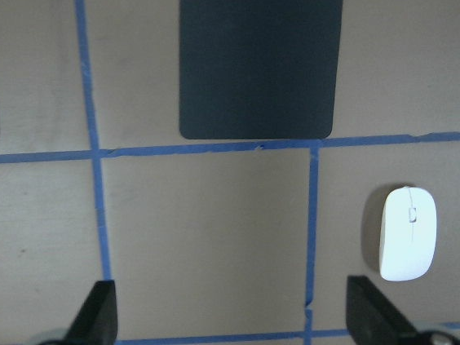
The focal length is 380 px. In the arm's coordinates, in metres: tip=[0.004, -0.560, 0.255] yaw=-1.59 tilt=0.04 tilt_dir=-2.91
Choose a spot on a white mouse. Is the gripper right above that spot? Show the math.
White mouse: pixel (408, 234)
Spot straight below the gripper: (209, 166)
Error right in the image ≈ 0.215 m
Error up in the image ≈ -0.077 m
Image right, in the arm's axes = (cos(yaw), sin(yaw)) = (cos(-1.59), sin(-1.59)) = (-0.019, -1.000)
Image up, in the arm's axes = (-sin(yaw), cos(yaw)) = (1.000, -0.019)
Move = error right × image right + error up × image up = 0.215 × (-0.019, -1.000) + (-0.077) × (1.000, -0.019) = (-0.081, -0.214) m
Target = tip + move = (0.004, -0.560) + (-0.081, -0.214) = (-0.077, -0.774) m
Length of the move = √((-0.081)² + (-0.214)²) = 0.229 m
Lined up (within 0.02 m)? 0.229 ≥ 0.02, so no
